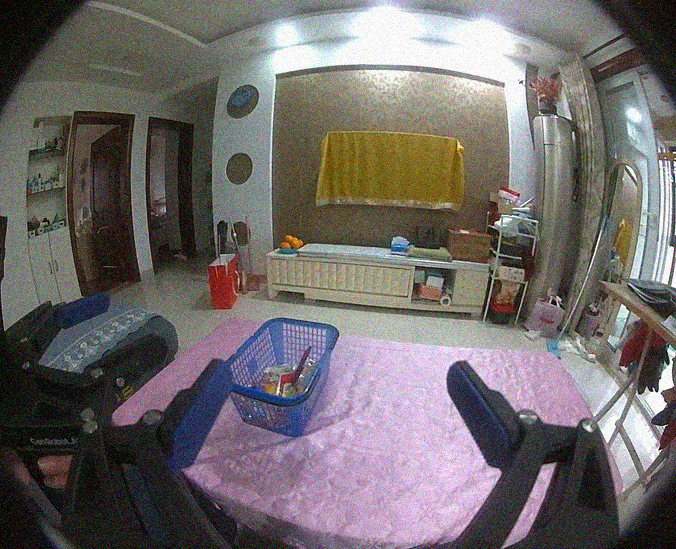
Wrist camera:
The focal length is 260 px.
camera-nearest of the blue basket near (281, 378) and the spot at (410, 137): the blue basket near (281, 378)
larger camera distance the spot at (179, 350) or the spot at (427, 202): the spot at (427, 202)
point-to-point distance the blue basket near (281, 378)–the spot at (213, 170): 2.38 m
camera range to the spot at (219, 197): 2.22 m
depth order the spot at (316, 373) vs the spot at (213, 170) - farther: the spot at (213, 170)
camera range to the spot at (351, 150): 1.82 m
